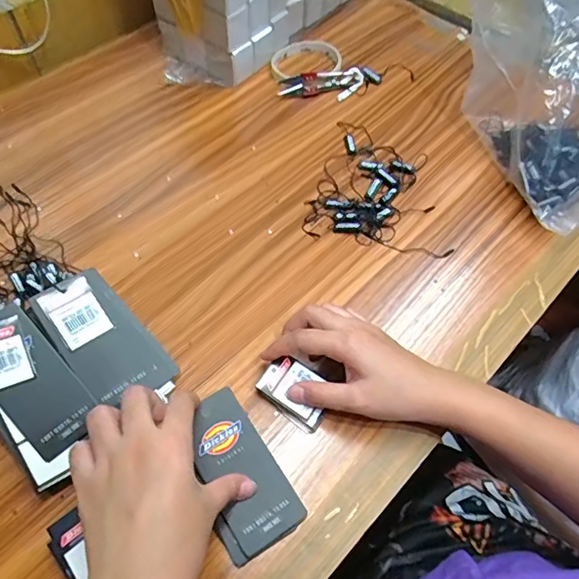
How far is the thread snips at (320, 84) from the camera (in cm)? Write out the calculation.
Edge pixels: (278, 92), (364, 81)
True span: about 10.5 cm
Span in pixels = sqrt((364 - 278)^2 + (92 - 81)^2) = 87 px
Focal length: about 490 px
Depth = focal length * true span / span in pixels = 490 * 10.5 / 87 = 59.1 cm
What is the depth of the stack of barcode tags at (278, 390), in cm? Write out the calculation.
Edge pixels: (264, 370), (323, 413)
True span: about 5.7 cm
Span in pixels = sqrt((323 - 264)^2 + (413 - 370)^2) = 73 px
Depth = focal length * true span / span in pixels = 490 * 5.7 / 73 = 38.3 cm
